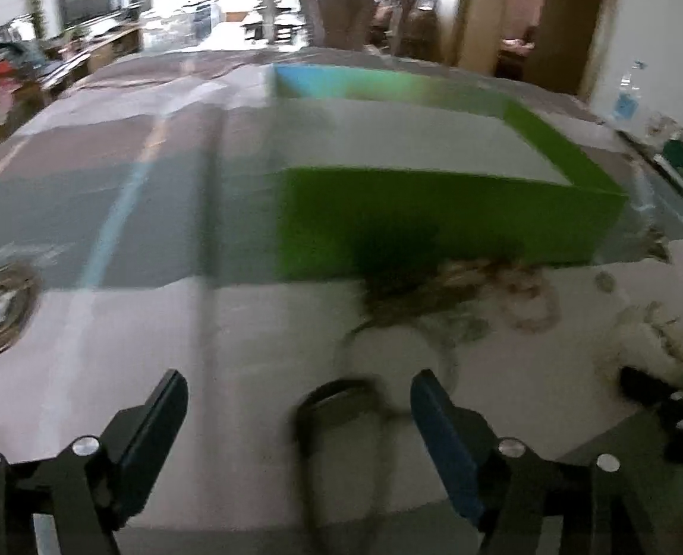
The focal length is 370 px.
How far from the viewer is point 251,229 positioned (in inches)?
9.39

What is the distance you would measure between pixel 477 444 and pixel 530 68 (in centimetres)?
378.8

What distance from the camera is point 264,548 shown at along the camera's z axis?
112mm

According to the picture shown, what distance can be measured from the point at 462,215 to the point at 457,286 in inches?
1.66

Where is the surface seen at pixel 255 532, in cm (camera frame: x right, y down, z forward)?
(-3.1, 10.2, 11.6)

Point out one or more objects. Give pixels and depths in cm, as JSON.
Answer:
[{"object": "black watch strap", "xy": [345, 466], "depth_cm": 14.3}]

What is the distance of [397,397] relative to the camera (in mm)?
171

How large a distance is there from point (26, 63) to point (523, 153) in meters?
3.08

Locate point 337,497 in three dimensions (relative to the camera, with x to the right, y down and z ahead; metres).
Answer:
(0.001, 0.092, 0.133)

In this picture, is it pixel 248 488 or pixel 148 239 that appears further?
pixel 148 239

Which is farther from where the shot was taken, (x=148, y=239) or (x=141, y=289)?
(x=148, y=239)

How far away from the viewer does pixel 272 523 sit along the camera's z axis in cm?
12.1

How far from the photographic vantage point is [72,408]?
0.13 m

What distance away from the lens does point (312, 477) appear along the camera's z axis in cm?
13.8

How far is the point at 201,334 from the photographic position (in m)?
0.18

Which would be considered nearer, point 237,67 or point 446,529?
point 446,529

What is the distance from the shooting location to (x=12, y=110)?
1711 mm

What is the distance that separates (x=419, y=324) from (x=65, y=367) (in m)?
0.20
